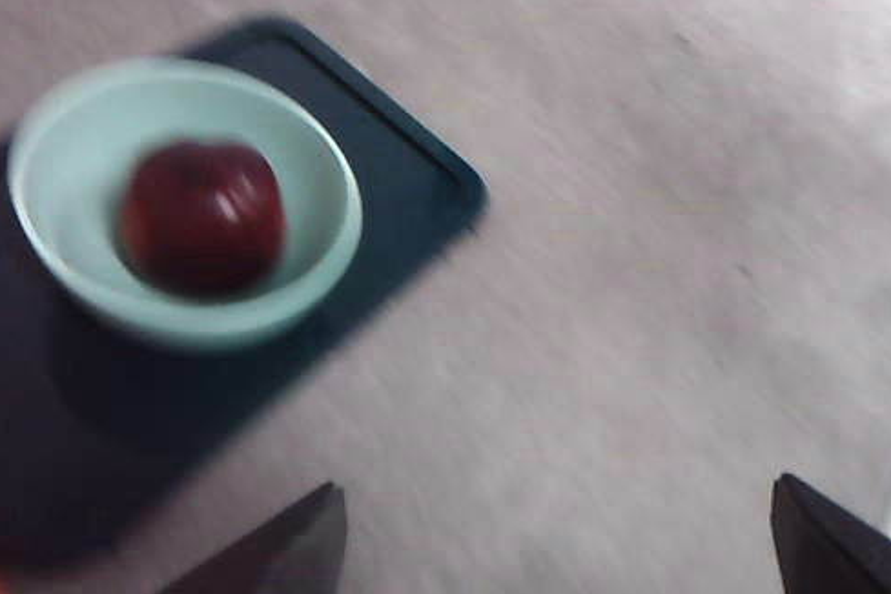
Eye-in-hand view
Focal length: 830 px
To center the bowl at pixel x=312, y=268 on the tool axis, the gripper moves 10.5 centimetres to the left and 3.6 centimetres down.
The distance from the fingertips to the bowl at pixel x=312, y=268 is 25.1 centimetres.
